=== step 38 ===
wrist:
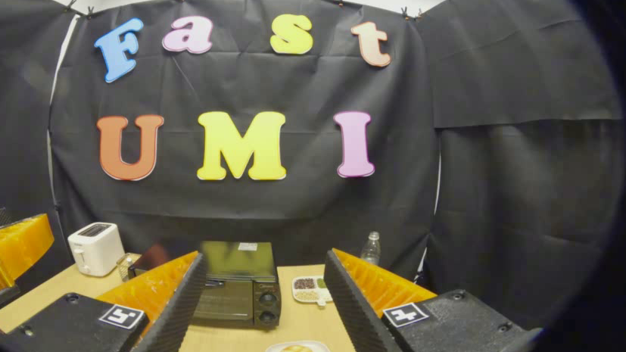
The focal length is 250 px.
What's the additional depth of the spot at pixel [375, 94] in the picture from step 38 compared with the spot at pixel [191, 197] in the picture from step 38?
Approximately 17.9cm.
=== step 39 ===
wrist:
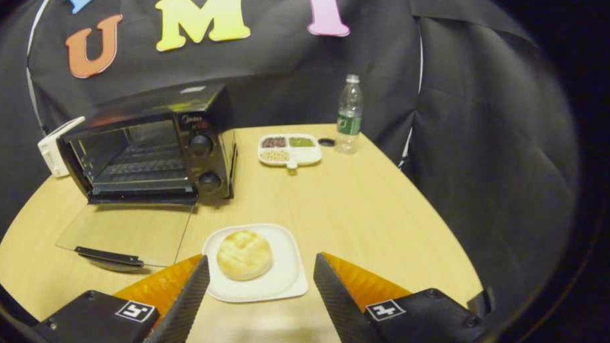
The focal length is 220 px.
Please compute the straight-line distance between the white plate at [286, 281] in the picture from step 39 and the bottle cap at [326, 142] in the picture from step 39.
It comes to 42.9cm.
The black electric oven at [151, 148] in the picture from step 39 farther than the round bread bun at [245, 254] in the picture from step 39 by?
22.1cm, approximately.
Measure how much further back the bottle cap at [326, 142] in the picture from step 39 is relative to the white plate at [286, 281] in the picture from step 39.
About 33.9cm further away.
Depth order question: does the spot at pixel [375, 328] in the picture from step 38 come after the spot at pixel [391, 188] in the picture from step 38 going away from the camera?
no
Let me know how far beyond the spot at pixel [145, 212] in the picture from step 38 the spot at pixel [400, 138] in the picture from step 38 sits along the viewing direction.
It's 28.5cm farther away.
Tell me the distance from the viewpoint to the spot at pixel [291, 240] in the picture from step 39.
Looks like 30.1cm.
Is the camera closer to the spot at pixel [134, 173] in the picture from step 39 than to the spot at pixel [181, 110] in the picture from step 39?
no
